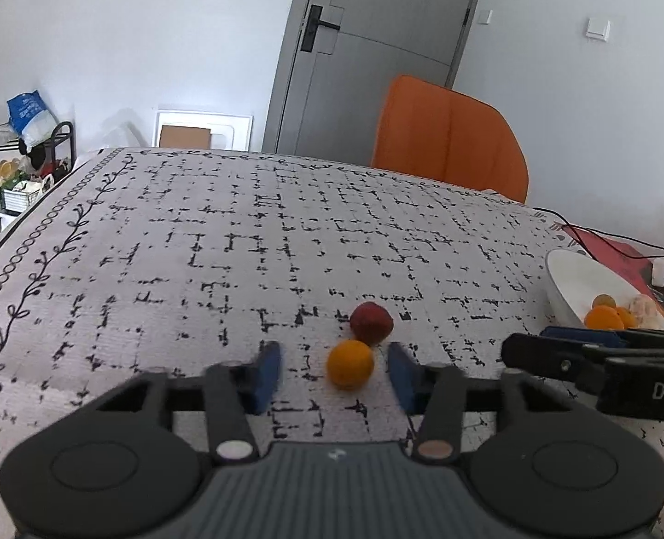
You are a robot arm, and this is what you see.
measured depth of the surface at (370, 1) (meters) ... 1.230
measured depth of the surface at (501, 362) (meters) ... 0.202
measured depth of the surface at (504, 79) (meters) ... 1.178
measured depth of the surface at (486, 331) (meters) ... 0.227
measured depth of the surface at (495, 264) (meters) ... 0.314
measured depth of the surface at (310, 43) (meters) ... 1.315
